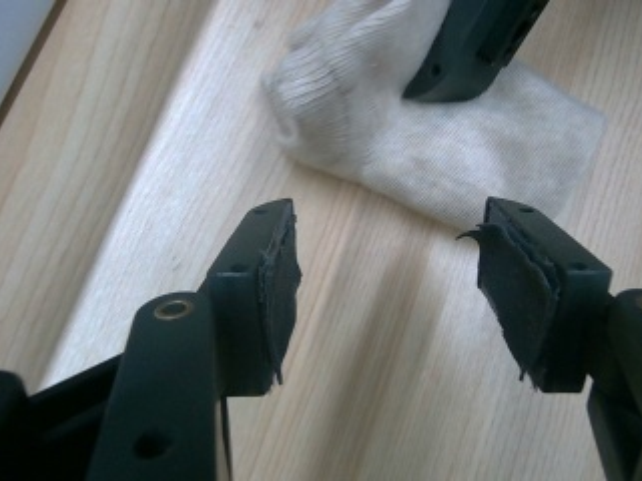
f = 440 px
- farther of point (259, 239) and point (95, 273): Point (95, 273).
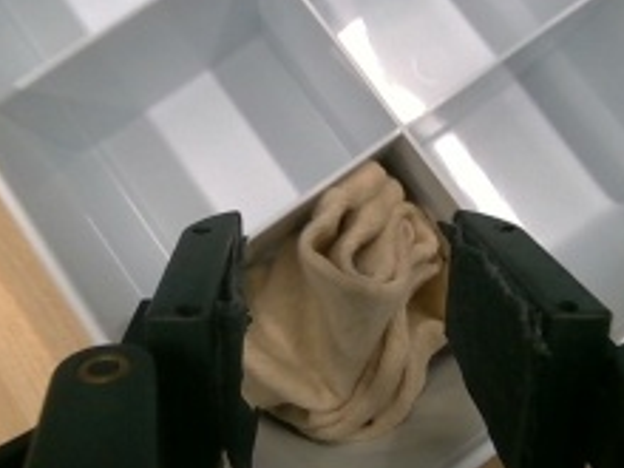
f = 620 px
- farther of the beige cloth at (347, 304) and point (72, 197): Point (72, 197).
